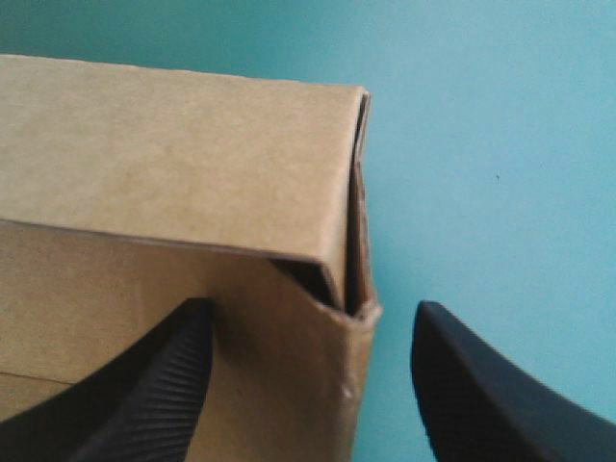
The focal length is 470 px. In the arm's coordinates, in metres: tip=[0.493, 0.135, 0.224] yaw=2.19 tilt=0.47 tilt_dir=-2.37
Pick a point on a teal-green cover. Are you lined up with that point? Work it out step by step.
Teal-green cover: pixel (500, 145)
Where the gripper would land: (326, 294)
Gap right in the image ≈ 0.090 m
Gap up in the image ≈ 0.080 m
Image right, in the arm's axes = (cos(yaw), sin(yaw)) = (cos(2.19), sin(2.19)) = (-0.580, 0.814)
Image up, in the arm's axes = (-sin(yaw), cos(yaw)) = (-0.814, -0.580)
Move = gap right × image right + gap up × image up = 0.090 × (-0.580, 0.814) + 0.080 × (-0.814, -0.580) = (-0.117, 0.027) m
New position = tip + move = (0.493, 0.135) + (-0.117, 0.027) = (0.376, 0.162) m
Length of the move = √((-0.117)² + 0.027²) = 0.120 m
Lined up (within 0.02 m)? 0.120 ≥ 0.02, so no
